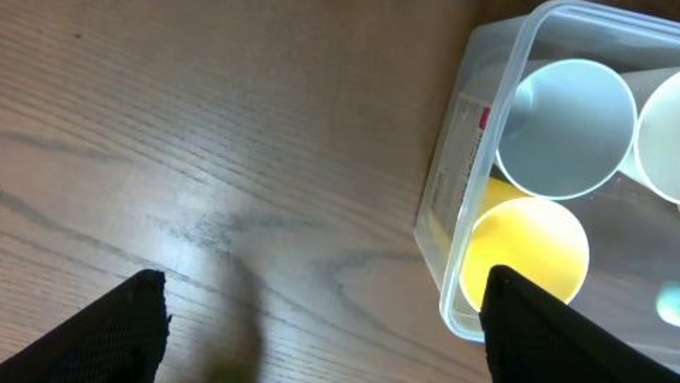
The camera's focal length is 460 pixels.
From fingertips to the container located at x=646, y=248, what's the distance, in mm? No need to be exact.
379
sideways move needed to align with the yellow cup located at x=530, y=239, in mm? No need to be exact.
132 right
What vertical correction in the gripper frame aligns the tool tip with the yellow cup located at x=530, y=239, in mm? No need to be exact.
113 down
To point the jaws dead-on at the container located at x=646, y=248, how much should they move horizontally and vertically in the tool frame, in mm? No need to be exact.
262 right; 173 down
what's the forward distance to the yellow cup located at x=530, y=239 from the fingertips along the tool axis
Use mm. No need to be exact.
153
